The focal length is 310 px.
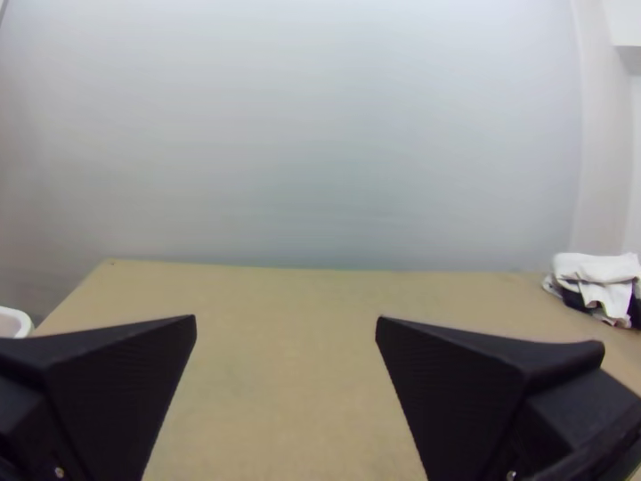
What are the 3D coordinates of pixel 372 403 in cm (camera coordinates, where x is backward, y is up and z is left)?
(-23.4, -13.8, -4.8)

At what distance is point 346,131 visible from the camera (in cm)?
57.7

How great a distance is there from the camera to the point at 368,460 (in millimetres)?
175

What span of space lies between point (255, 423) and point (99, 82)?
60.3cm

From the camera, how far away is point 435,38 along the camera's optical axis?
567 millimetres

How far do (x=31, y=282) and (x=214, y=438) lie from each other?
2.080 ft

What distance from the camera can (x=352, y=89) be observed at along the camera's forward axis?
1.819 ft

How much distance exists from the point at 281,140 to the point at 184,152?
180mm

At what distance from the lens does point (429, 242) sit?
2.345 feet

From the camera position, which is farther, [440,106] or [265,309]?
[440,106]

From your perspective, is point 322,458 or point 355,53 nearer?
point 322,458

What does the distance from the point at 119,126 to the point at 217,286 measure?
35.9cm

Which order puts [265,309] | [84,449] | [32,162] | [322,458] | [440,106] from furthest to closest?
1. [440,106]
2. [32,162]
3. [265,309]
4. [322,458]
5. [84,449]

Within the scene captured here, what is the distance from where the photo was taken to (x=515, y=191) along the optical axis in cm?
77.2

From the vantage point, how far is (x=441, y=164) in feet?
2.176

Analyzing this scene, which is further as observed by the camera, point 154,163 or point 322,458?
point 154,163

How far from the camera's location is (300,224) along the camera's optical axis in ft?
1.981

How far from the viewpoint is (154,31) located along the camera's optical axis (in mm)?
410

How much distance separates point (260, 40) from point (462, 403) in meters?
0.601

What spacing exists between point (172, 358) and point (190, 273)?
360 mm

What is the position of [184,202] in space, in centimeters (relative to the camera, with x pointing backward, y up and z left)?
(-52.5, 7.1, 24.9)

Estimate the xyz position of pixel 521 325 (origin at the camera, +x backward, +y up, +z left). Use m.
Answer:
(-0.400, -0.130, -0.324)

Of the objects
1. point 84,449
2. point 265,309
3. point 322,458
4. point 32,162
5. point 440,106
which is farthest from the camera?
point 440,106
